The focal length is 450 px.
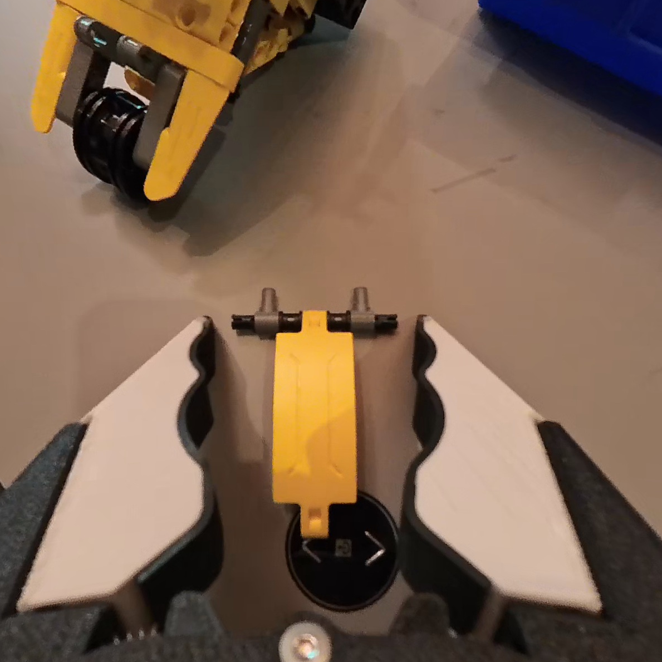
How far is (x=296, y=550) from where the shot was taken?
0.130 m

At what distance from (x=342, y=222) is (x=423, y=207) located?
31mm

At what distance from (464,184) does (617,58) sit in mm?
74

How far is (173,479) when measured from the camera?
0.076 metres

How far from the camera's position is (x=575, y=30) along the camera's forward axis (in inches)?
7.15

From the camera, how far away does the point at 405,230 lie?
6.62 inches

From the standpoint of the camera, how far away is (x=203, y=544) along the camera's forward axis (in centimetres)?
6.7

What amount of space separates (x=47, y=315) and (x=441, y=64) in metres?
0.180

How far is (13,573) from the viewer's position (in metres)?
0.060

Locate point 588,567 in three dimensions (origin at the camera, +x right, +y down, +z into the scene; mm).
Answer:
(37, 35, 64)

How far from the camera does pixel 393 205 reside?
0.563 ft

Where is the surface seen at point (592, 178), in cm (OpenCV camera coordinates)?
(9.8, -5.6, 17.7)

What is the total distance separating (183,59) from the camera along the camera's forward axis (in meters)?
0.134

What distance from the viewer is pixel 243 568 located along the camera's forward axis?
5.04 inches

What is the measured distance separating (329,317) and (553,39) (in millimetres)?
148

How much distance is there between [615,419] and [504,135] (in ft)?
0.370

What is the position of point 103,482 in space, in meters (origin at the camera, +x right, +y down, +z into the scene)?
(-0.040, 0.027, 0.075)
